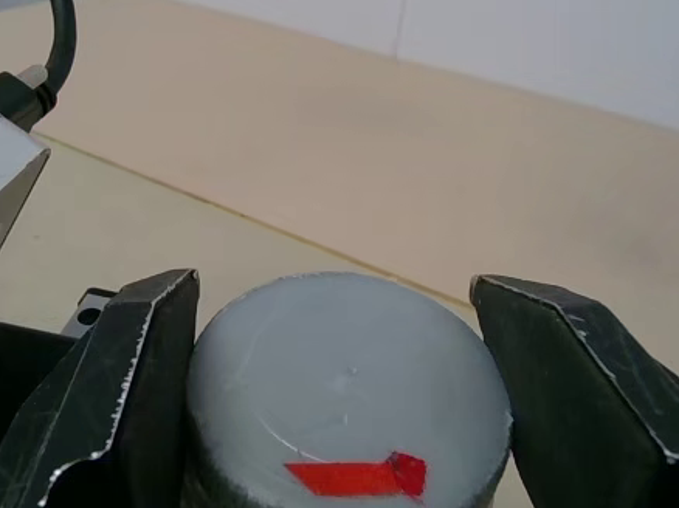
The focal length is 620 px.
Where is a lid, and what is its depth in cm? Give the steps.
Position in the image: (344, 429)
Endpoints: (187, 382), (507, 459)
Size in the image = sqrt((507 - 187)^2 + (459 - 382)^2) = 329 px
Actual size: about 4.3 cm
Distance = focal length * actual size / size in the image = 620 * 4.3 / 329 = 8.1 cm
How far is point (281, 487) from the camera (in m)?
0.071
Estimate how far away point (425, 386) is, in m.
0.083
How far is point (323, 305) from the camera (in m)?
0.096
